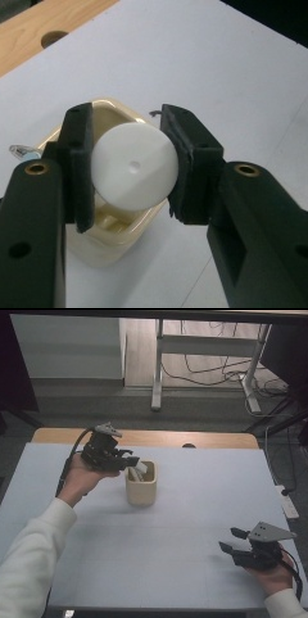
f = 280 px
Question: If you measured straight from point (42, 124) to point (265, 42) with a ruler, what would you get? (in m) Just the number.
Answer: 0.356

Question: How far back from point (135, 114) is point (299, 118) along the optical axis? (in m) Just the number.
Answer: 0.198

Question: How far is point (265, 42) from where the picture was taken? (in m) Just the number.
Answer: 0.452

